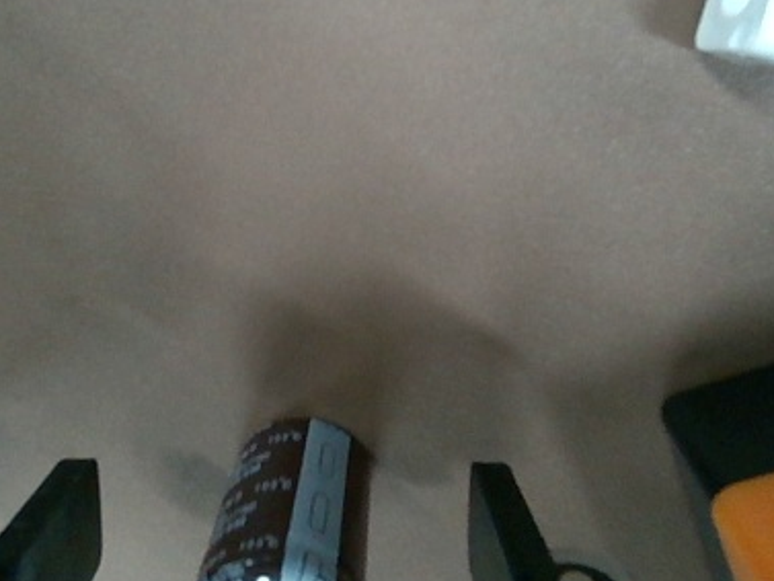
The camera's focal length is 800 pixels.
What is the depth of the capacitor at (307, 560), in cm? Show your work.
Actual size: about 2.7 cm
Edges: (204, 556), (364, 563)
Apparent size = sqrt((364 - 204)^2 + (563 - 556)^2) = 160 px
Depth = focal length * actual size / apparent size = 800 * 2.7 / 160 = 13.5 cm
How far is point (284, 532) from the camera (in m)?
0.131
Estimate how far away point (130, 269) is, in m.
0.160
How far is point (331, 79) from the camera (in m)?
0.147
